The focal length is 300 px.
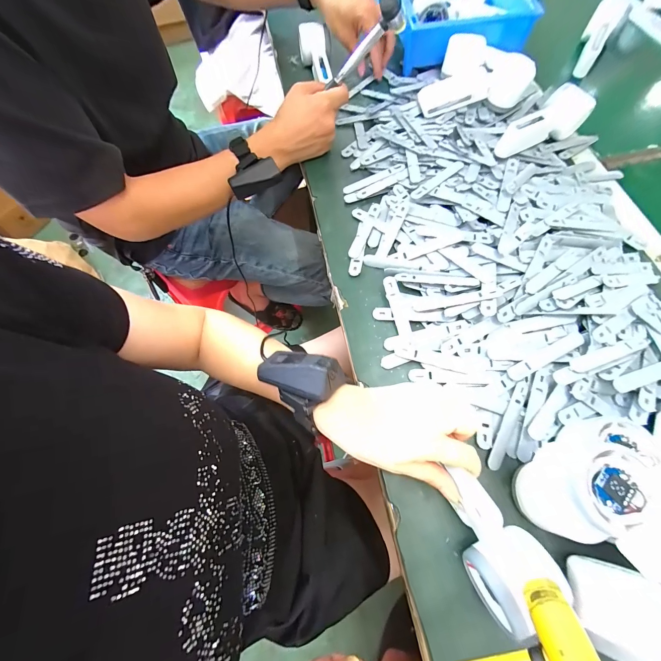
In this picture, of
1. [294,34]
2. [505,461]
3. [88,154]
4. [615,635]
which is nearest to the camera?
[615,635]

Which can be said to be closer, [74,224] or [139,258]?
[74,224]

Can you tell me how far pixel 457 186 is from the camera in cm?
41.0

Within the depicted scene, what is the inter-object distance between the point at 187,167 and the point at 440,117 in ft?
1.303

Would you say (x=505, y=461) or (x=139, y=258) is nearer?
(x=505, y=461)

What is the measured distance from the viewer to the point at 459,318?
1.125 feet

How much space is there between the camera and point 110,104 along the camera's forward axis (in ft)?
1.336

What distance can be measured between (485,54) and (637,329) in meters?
0.497

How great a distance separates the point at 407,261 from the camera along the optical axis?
1.259 feet

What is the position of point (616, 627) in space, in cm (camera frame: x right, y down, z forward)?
(21.0, 21.7, 22.0)

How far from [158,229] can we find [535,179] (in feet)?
1.791

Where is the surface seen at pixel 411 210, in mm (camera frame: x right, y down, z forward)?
(110, -165, 411)

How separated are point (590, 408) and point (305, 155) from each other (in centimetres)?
48.8

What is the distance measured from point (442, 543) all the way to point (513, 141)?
0.509m

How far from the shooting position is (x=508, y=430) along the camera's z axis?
0.307 metres

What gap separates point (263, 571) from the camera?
0.280 m

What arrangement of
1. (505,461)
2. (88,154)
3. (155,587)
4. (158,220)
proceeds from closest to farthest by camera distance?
(155,587)
(505,461)
(88,154)
(158,220)

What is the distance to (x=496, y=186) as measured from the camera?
0.411 m

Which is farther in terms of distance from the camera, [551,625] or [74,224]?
[74,224]

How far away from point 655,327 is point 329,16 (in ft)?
2.230

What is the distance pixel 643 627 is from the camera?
218 millimetres

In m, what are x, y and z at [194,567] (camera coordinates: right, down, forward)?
(-0.082, 0.144, 0.182)

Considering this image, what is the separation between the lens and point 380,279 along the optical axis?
383 mm
